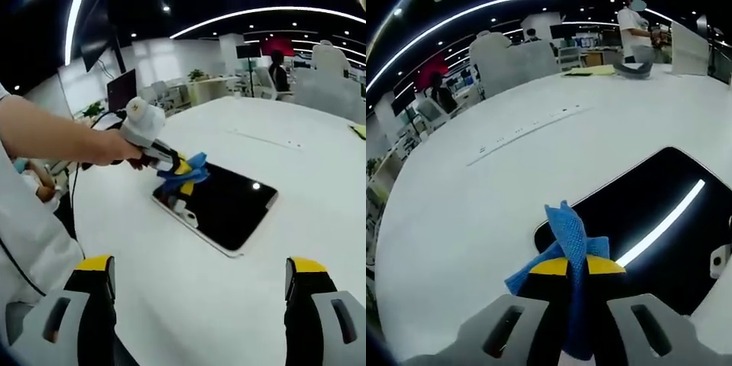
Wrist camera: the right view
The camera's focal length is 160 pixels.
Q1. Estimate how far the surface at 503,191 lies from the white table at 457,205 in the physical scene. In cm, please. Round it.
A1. 9 centimetres

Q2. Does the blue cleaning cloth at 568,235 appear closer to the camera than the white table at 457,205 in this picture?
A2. yes

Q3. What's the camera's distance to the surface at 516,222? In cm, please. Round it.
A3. 17 centimetres

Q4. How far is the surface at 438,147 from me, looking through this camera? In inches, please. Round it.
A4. 18 inches

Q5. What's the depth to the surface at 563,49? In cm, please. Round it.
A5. 214 centimetres

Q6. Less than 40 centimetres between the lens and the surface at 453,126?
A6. no

